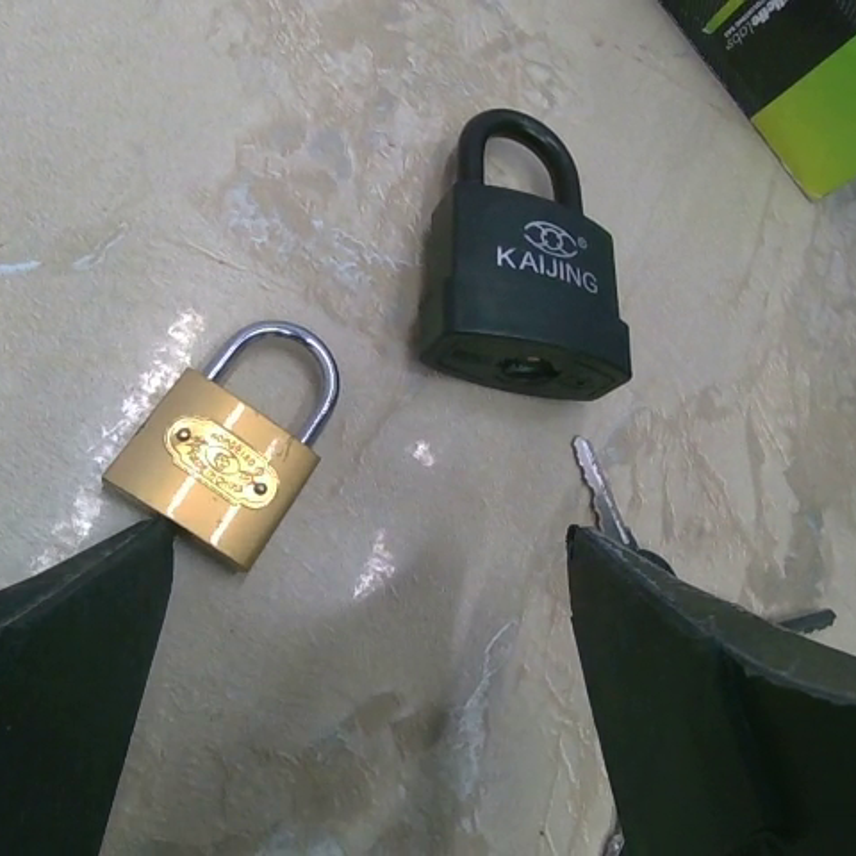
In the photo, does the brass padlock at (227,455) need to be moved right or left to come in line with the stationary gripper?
Right
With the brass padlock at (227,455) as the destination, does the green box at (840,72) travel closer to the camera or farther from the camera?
Closer
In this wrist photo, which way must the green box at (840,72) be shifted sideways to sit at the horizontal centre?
Left
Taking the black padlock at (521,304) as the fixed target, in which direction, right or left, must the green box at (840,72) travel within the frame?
Left
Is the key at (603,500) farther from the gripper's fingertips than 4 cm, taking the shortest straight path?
Yes
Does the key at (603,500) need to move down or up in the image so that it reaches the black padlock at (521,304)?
Up
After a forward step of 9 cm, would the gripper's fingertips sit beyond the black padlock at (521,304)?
Yes
